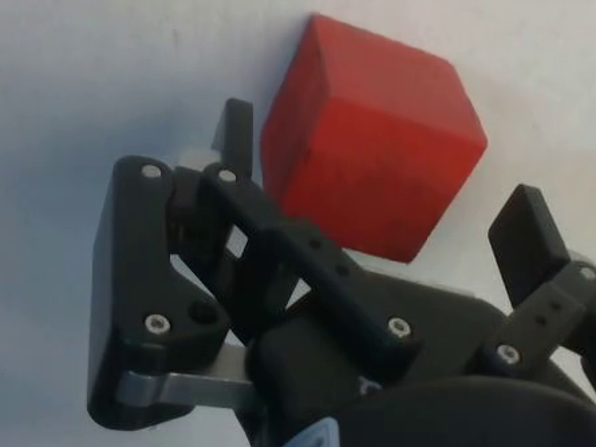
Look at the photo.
what depth is the spot at pixel 386,18 at
In inches, please. A rough figure will do.
10 in
What's the z-distance of the spot at pixel 445,258 from the camera, in inches? A rough figure will do.
13 in
please estimate depth for the spot at pixel 541,94
In inches, please. A rough figure will do.
11 in
What's the depth to the spot at pixel 48,375, in inches? A rough figure will do.
14 in
Checking: how far is the spot at pixel 200,362 from my camera right now, in inches? A rough figure will do.
6 in
